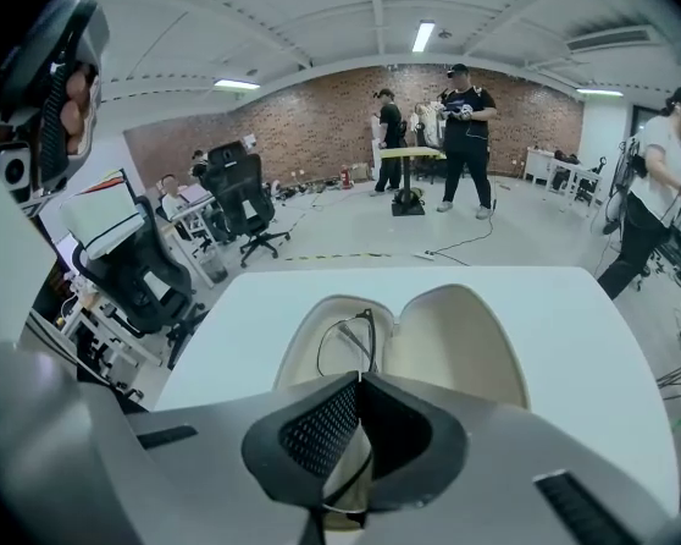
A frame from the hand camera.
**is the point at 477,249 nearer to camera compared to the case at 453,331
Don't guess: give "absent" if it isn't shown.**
No.

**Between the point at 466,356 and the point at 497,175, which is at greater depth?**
It would be the point at 497,175.

